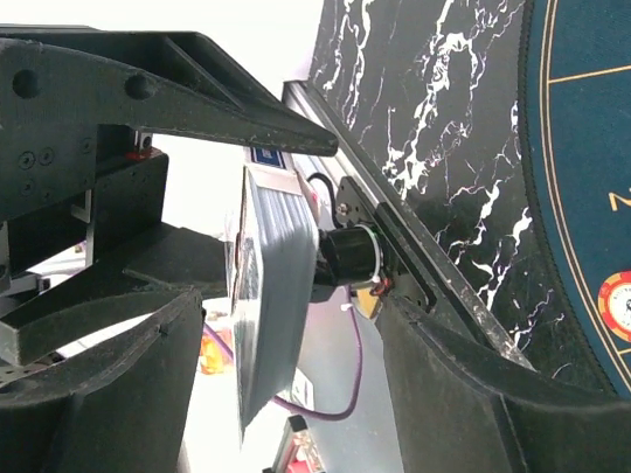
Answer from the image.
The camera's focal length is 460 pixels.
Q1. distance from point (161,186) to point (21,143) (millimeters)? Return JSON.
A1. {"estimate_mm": 86}

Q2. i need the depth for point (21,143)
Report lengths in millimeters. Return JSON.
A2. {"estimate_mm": 141}

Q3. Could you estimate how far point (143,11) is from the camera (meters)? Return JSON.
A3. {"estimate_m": 0.533}

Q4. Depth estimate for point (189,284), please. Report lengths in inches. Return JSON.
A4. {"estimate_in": 7.7}

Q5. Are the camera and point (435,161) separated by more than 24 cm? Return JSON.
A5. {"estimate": true}

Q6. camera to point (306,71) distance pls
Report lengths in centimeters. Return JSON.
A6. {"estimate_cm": 63.6}

